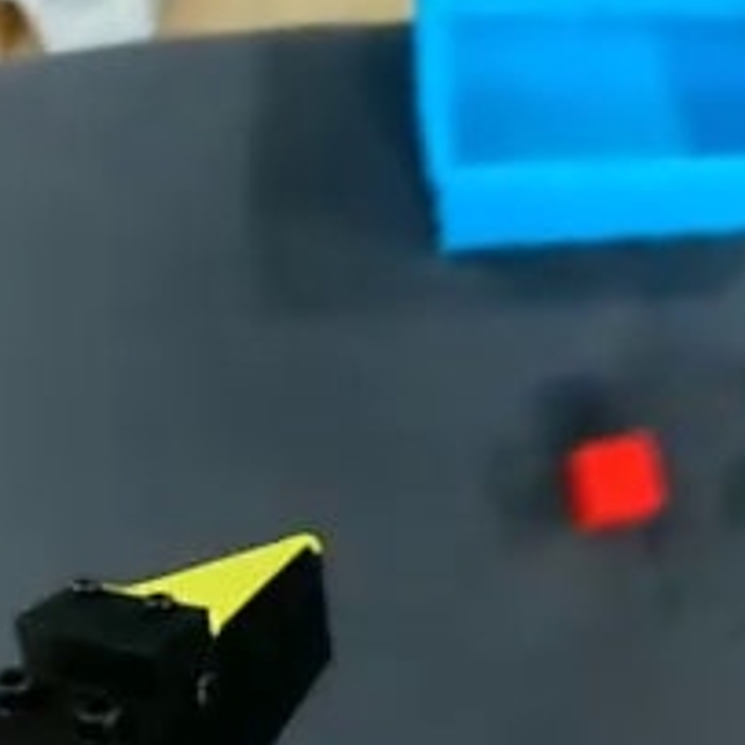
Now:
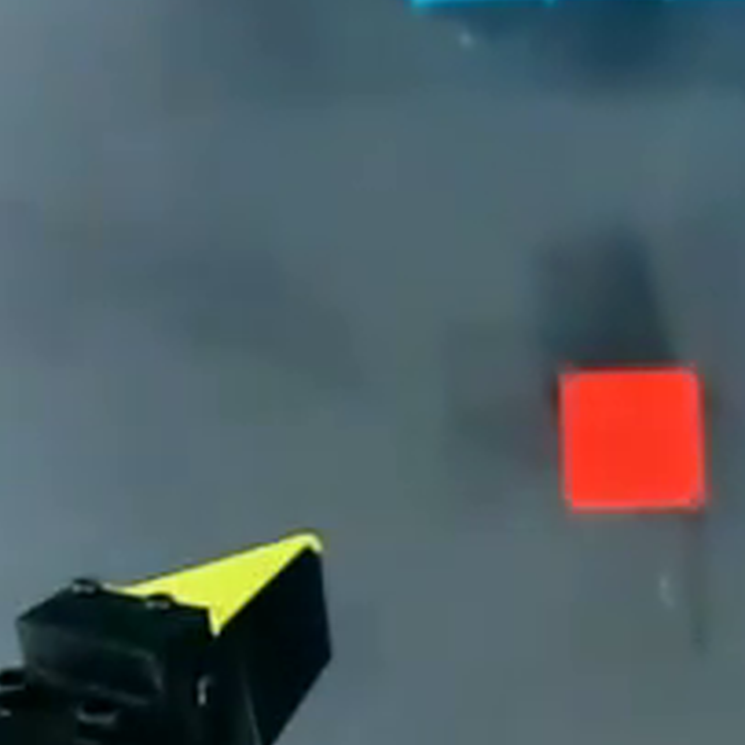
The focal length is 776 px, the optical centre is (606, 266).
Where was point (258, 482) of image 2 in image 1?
[376, 550]
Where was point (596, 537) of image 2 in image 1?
[598, 555]
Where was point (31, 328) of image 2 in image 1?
[177, 463]
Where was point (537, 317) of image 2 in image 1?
[544, 429]
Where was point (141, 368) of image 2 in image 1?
[278, 484]
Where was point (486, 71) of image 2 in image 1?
[493, 291]
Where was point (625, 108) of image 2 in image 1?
[577, 308]
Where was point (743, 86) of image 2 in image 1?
[641, 290]
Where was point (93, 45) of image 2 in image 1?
[209, 268]
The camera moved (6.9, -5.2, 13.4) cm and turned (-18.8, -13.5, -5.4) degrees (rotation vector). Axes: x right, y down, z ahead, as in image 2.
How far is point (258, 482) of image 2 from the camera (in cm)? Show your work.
Same point in image 1: (376, 550)
Lens distortion: too large to triangulate
Depth by eye: about 19.0 cm
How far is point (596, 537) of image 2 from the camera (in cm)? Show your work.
Same point in image 1: (598, 555)
Lens distortion: too large to triangulate
Depth by eye: about 19.2 cm
